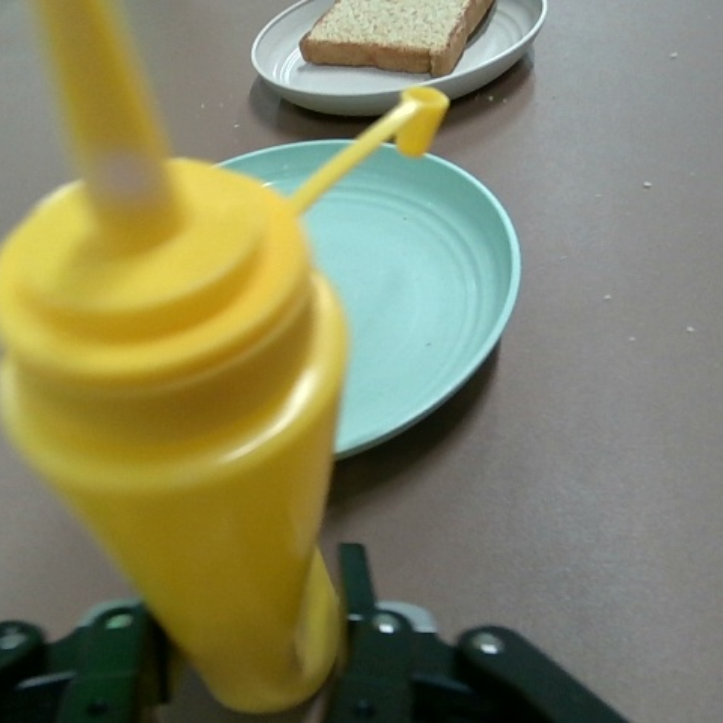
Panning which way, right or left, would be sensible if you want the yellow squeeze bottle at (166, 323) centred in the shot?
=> Left.
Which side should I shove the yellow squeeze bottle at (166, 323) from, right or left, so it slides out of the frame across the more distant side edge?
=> Left.
